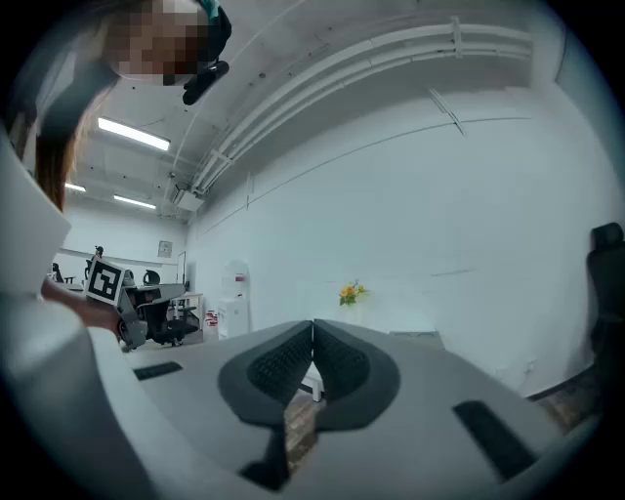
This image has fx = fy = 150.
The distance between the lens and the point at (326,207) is 1174 mm.
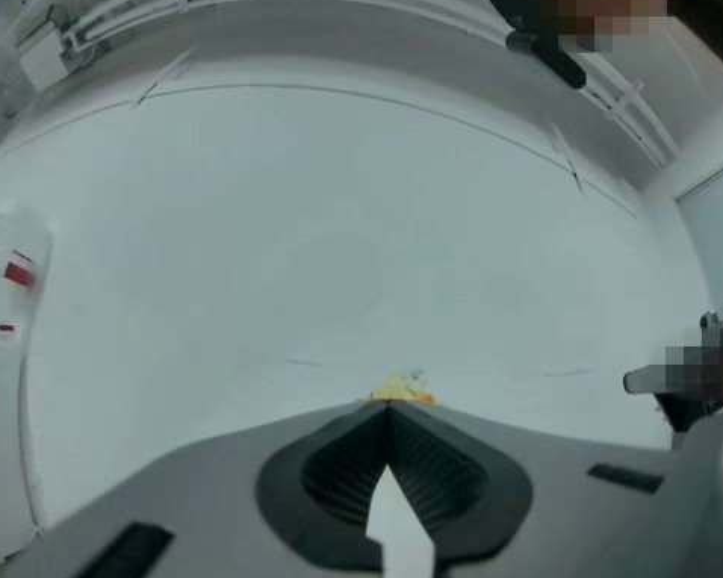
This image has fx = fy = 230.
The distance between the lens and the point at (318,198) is 614 mm.
